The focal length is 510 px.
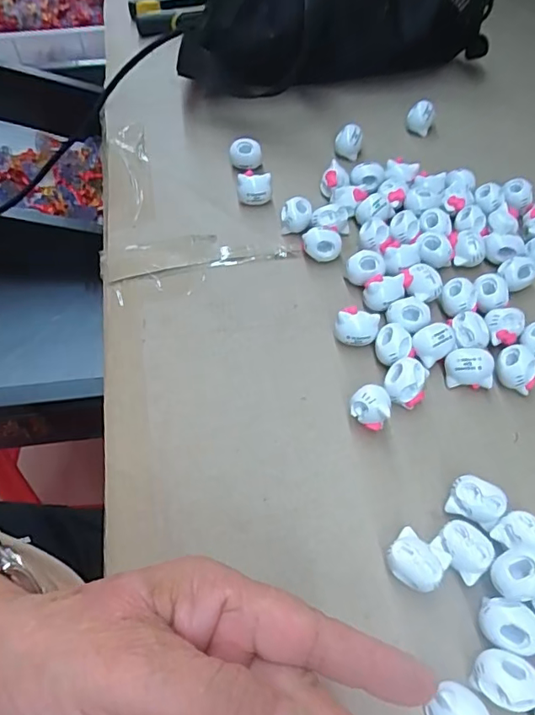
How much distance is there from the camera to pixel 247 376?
0.995 feet

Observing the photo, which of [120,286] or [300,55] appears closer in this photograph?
[120,286]

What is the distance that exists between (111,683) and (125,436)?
154 millimetres

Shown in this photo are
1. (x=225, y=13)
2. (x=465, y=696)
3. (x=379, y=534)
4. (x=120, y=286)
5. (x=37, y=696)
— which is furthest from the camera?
(x=225, y=13)

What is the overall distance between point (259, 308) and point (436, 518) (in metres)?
0.16

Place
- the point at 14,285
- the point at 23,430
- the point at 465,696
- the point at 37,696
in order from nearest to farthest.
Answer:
the point at 37,696, the point at 465,696, the point at 23,430, the point at 14,285

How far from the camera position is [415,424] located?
289mm

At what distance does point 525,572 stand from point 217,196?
0.31m

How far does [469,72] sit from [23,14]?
793 mm

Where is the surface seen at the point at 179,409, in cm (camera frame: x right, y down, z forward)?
(-5.0, 3.0, 29.4)

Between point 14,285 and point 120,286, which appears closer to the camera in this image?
point 120,286

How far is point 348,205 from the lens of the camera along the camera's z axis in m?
0.37

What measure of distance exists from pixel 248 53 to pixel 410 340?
0.987ft

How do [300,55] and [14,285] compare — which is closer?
[300,55]

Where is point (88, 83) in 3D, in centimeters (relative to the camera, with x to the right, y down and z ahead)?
(-24.8, -37.8, 72.7)

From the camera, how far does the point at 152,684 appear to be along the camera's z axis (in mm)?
144

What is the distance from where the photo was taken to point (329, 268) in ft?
1.16

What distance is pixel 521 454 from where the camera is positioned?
279 mm

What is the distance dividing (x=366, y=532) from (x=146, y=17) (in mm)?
543

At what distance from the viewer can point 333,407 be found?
29.2 centimetres

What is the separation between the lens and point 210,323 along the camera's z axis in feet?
1.07

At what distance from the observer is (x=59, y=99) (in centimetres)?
72.7

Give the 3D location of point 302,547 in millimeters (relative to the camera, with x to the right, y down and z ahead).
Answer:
(18, 95, 253)
